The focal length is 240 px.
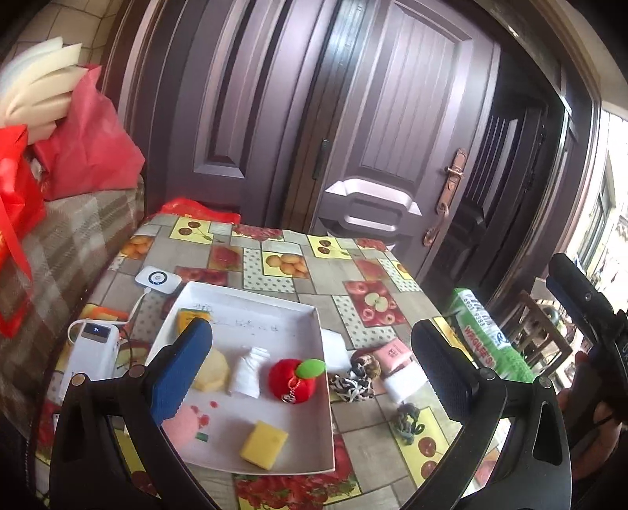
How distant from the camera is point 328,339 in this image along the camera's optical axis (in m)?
0.41

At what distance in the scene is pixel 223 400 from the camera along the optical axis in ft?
0.92

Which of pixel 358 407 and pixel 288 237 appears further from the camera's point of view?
pixel 288 237

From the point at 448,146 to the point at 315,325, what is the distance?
104.1 cm

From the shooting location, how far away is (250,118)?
0.77 m

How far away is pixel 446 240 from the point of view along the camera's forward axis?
187.4cm

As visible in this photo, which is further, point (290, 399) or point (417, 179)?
point (417, 179)

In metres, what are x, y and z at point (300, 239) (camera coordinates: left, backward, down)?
(0.031, -0.760, -0.056)

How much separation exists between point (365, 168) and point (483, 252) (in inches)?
52.58

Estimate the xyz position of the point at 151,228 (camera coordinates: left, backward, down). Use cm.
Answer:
(43.8, -56.1, -7.7)

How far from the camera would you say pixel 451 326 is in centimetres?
73.9

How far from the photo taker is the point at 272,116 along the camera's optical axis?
771 millimetres

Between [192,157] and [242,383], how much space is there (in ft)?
2.77

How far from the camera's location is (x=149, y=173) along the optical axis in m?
0.66

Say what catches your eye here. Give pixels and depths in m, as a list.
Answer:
- pink packet [395, 353]: 0.411 m
- pink plush [183, 426]: 0.201 m
- white tray [314, 314]: 0.448 m
- red plush apple [294, 379]: 0.301 m
- pale yellow sponge disc [214, 371]: 0.293 m
- dark scrunchie [406, 422]: 0.286 m

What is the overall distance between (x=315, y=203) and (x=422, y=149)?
56.9 cm

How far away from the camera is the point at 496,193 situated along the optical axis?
4.640ft

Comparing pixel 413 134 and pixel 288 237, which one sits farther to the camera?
pixel 413 134
